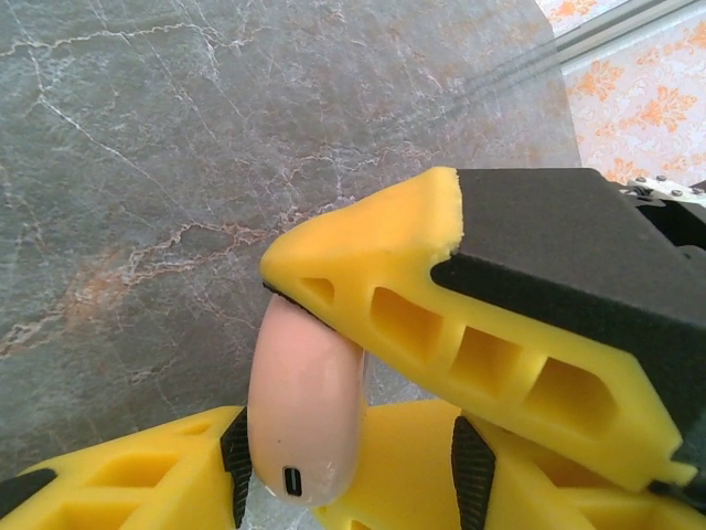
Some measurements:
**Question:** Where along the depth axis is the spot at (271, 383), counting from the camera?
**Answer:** Close to 7.5 cm.

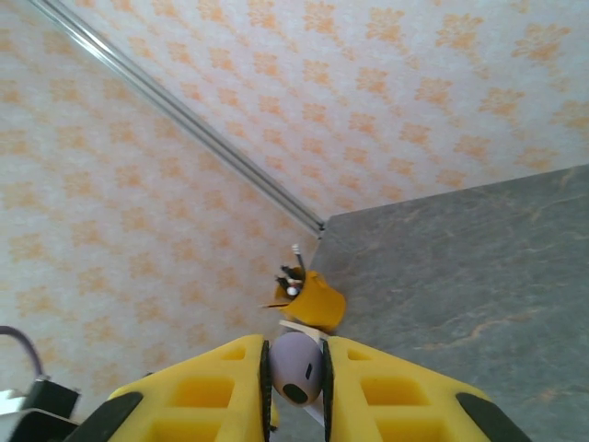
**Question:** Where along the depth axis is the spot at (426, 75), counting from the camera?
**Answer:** Close to 52.4 cm.

